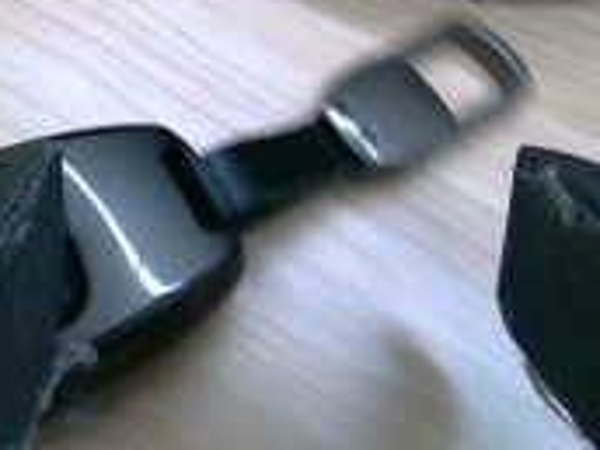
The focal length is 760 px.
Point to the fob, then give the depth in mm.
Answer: <130, 231>, 94 millimetres
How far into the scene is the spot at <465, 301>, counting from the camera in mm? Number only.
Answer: 126
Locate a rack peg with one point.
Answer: no rack peg in view
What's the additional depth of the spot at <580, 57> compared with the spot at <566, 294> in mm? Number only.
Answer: 66
